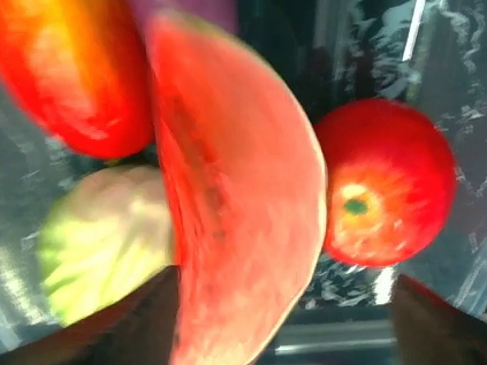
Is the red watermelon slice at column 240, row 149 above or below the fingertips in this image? Above
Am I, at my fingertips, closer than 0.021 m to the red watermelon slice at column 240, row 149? No
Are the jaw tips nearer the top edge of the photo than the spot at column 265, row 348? Yes
